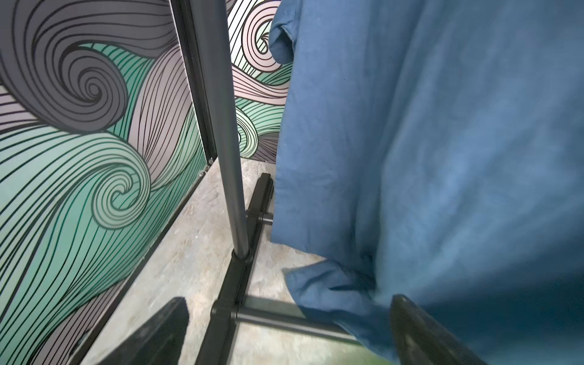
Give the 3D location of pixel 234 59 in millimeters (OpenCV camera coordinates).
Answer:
(-115, -256, 440)

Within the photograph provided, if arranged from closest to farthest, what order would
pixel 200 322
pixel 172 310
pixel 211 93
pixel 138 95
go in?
1. pixel 172 310
2. pixel 211 93
3. pixel 200 322
4. pixel 138 95

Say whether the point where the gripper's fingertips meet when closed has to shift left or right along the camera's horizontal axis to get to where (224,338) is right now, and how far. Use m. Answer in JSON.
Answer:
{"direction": "left", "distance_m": 0.079}

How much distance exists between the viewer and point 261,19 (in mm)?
385

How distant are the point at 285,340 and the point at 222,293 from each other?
0.348 feet

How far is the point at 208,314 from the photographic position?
0.982 feet

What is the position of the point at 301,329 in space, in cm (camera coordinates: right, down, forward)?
(1.8, 18.0, 27.5)

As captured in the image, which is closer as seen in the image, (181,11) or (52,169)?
(52,169)

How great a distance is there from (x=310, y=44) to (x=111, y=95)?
0.888ft

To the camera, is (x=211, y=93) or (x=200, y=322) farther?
(x=200, y=322)

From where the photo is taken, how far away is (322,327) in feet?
0.914

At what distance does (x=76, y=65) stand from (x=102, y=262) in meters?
0.244

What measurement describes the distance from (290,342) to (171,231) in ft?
0.922

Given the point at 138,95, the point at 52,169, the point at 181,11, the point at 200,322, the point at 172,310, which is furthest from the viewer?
the point at 181,11

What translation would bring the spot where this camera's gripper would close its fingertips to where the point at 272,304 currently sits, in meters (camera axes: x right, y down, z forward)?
(-0.025, 0.120, 0.220)

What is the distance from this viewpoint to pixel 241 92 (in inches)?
19.08

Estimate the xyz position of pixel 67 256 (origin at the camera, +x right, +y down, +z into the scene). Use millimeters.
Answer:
(-278, 82, 256)

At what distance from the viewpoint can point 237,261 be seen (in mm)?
323

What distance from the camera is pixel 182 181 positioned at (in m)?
0.437

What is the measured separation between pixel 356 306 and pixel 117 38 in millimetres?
488

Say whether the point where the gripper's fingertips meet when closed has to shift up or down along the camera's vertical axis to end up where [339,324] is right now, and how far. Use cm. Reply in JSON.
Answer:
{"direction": "down", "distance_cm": 12.6}

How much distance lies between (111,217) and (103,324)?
0.146 m

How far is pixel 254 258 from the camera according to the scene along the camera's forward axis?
36.6cm

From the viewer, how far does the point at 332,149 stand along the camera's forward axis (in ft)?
0.951

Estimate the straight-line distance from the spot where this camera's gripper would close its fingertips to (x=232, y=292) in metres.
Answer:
0.226

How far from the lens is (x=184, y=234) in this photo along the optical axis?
1.289ft
